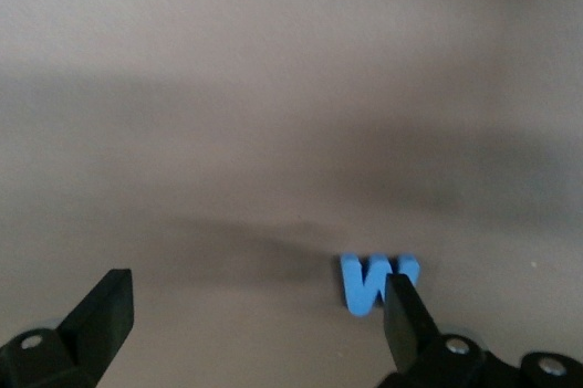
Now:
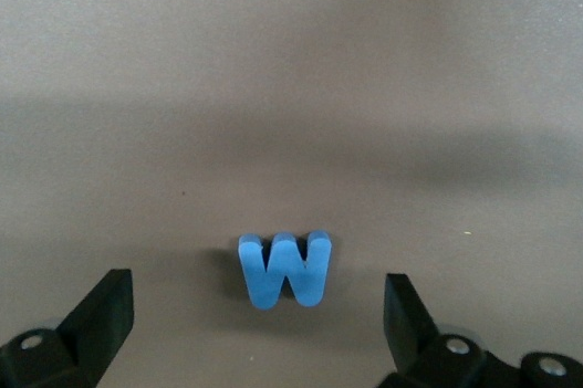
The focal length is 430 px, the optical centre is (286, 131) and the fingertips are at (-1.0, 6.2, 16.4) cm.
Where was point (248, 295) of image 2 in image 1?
[346, 303]
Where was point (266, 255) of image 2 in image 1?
[364, 271]
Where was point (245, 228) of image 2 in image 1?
[349, 249]
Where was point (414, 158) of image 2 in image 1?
[494, 200]
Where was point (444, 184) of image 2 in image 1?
[518, 222]
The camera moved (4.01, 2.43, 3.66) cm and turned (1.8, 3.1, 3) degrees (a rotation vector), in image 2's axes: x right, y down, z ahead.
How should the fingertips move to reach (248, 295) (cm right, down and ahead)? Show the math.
In image 1: (346, 303)
Lens distortion: small
With the camera's turn undone = (346, 303) rotated by (-1.8, -3.1, -3) degrees = (332, 315)
Parallax in x = 332 − 248 = 84 px
Pixels from centre = 332 − 286 = 46 px
Depth = (focal length × move right − pixels from centre × move ahead) / parallax = (430 × 4.01 − 46 × 3.66) / 84 = (1724.3 − 168.36) / 84 = 1555.94 / 84 = 18.5 cm
Right of the camera = (x − centre x) × depth / focal length = (248 − 286) × 18.5 / 430 = -1.6 cm
Down from the camera = (y − centre y) × depth / focal length = (295 − 131) × 18.5 / 430 = 7.1 cm
From the fingertips = (right, down, depth) − fingertips = (-1.6, 7.1, 18.5) − (-1.0, 6.2, 16.4) = (-0.6, 0.9, 2.1) cm
Would closing now pinch that exact spot? no
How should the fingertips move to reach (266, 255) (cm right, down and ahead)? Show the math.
In image 1: (364, 271)
Lens distortion: small
With the camera's turn undone = (364, 271) rotated by (-1.8, -3.1, -3) degrees = (348, 281)
Parallax in x = 348 − 266 = 82 px
Pixels from centre = 348 − 286 = 62 px
Depth = (focal length × move right − pixels from centre × move ahead) / parallax = (430 × 4.01 − 62 × 3.66) / 82 = (1724.3 − 226.92) / 82 = 1497.38 / 82 = 18.3 cm
Right of the camera = (x − centre x) × depth / focal length = (266 − 286) × 18.3 / 430 = -0.9 cm
Down from the camera = (y − centre y) × depth / focal length = (255 − 131) × 18.3 / 430 = 5.3 cm
From the fingertips = (right, down, depth) − fingertips = (-0.9, 5.3, 18.3) − (-1.0, 6.2, 16.4) = (0.1, -0.9, 1.9) cm
Would closing now pinch that exact spot? no
